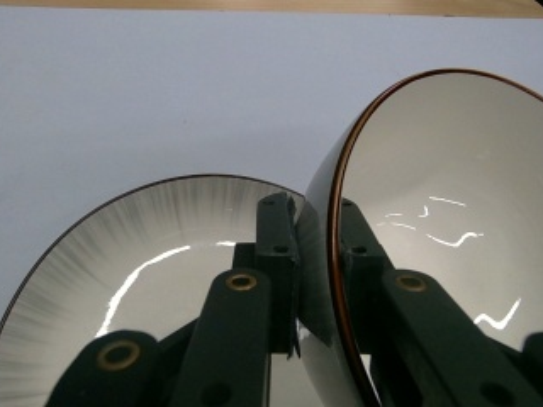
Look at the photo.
How far is the bowl at x=491, y=229 from where the picture was taken?
=> 13.1 centimeters.
Camera distance of the point at x=85, y=90?
=> 24.8 centimeters.
From the camera's point of view, is the ribbed plate at x=136, y=280 more than 9 centimeters away? (yes/no)
=> Yes.
Estimate the distance from the camera to the point at x=167, y=348.
=> 6.2 centimeters.
So how far away from us is the point at x=226, y=63 in this picture?
=> 30.0 centimeters.
The point at x=29, y=19 farther than the point at x=347, y=301 by?
=> 19.8 centimeters.
The point at x=229, y=99 is how far from the camera?
=> 28.0 centimeters.
